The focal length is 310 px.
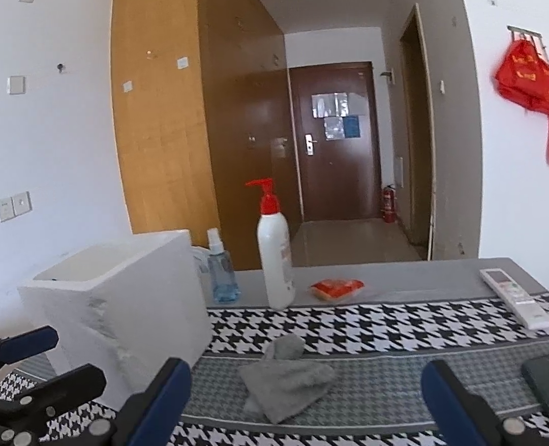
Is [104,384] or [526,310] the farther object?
[526,310]

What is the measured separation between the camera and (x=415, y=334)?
354 millimetres

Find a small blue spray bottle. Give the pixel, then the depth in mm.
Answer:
(221, 268), 512 mm

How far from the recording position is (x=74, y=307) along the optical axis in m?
0.238

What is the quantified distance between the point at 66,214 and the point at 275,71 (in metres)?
2.551

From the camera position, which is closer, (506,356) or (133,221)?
(506,356)

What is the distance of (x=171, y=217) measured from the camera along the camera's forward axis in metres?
1.653

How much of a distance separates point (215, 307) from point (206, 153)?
1145 millimetres

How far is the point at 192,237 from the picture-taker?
5.431 feet

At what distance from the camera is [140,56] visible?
145.1 cm

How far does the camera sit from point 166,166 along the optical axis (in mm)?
1581

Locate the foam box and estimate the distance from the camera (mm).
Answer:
(116, 306), 251 mm

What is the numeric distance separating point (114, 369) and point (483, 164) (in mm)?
1439

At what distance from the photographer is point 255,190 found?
222.8 centimetres

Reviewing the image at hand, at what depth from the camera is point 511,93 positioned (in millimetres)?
963

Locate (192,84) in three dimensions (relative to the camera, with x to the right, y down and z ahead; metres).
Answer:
(-0.420, -0.712, 1.441)

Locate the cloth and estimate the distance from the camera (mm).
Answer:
(286, 380), 290 mm

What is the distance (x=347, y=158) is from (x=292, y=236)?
1.261 metres

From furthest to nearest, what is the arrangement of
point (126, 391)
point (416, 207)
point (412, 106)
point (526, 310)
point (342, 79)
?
point (342, 79) > point (416, 207) > point (412, 106) > point (526, 310) > point (126, 391)

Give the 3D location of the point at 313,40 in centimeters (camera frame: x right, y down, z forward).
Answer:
(42.9, -238.2, 352.1)
